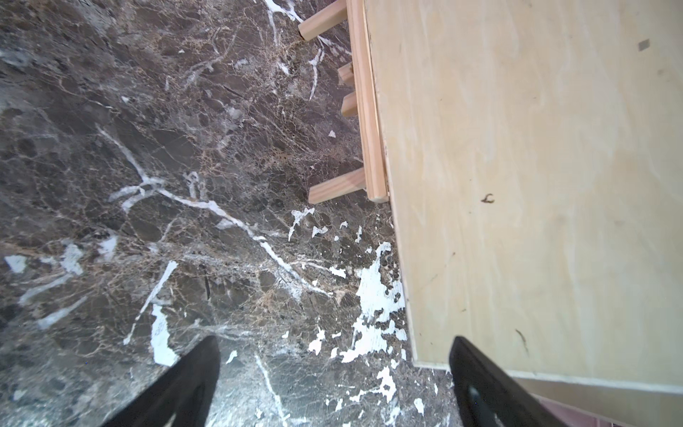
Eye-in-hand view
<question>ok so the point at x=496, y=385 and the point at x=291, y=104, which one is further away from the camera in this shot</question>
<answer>point at x=291, y=104</answer>
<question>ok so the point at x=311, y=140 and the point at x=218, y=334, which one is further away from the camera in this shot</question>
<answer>point at x=311, y=140</answer>
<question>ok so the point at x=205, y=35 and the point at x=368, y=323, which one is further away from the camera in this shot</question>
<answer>point at x=368, y=323</answer>
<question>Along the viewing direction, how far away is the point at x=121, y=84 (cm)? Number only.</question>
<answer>18</answer>
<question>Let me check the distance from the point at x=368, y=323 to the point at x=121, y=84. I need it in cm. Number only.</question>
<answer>31</answer>
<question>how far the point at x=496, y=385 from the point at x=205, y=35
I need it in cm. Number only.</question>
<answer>30</answer>
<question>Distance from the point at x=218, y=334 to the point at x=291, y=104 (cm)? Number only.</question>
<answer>22</answer>
